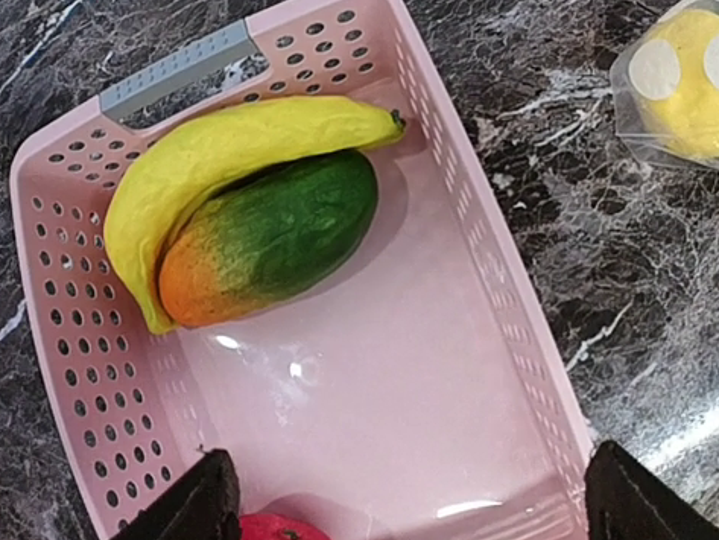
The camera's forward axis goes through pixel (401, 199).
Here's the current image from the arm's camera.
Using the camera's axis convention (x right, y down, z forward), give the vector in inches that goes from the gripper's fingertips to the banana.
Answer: (-3.0, -2.8, 5.0)
